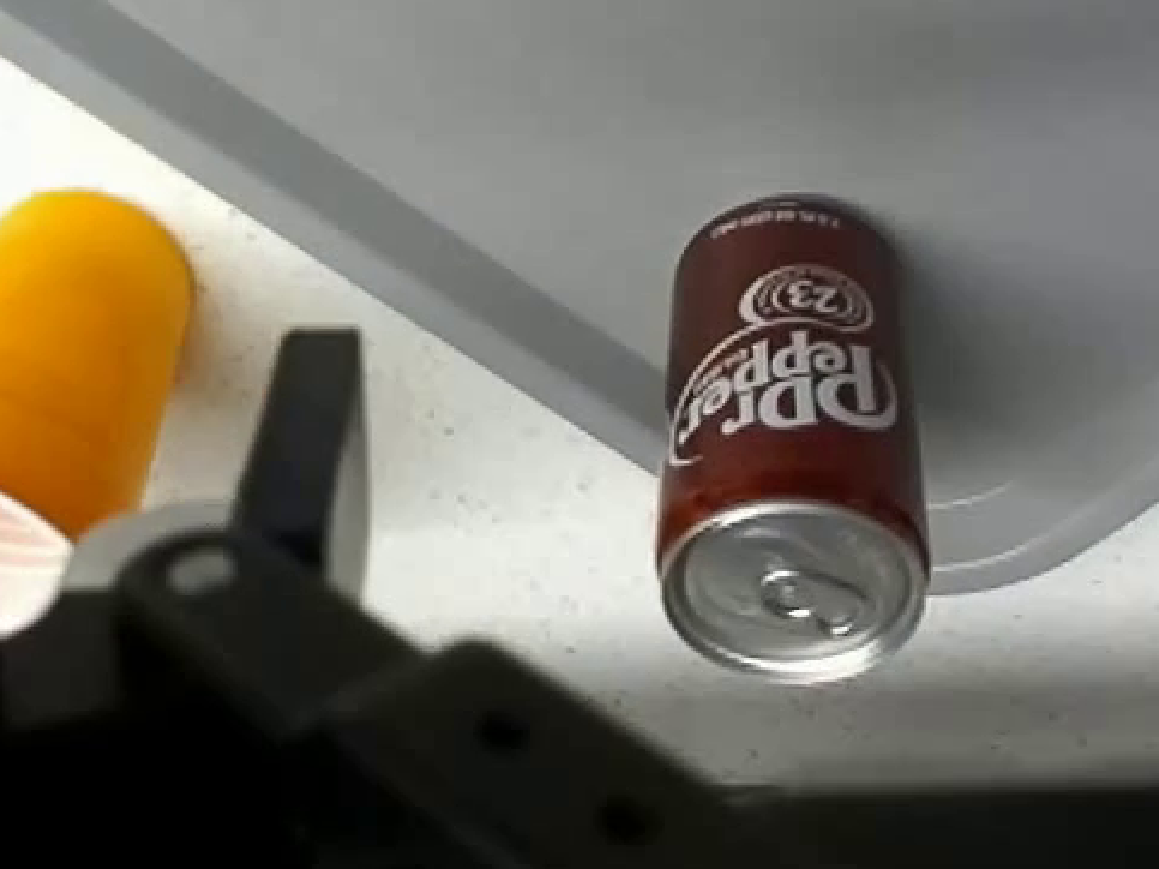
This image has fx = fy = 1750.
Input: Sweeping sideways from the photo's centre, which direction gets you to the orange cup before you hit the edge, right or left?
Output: Left
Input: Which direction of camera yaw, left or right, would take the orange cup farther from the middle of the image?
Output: Right
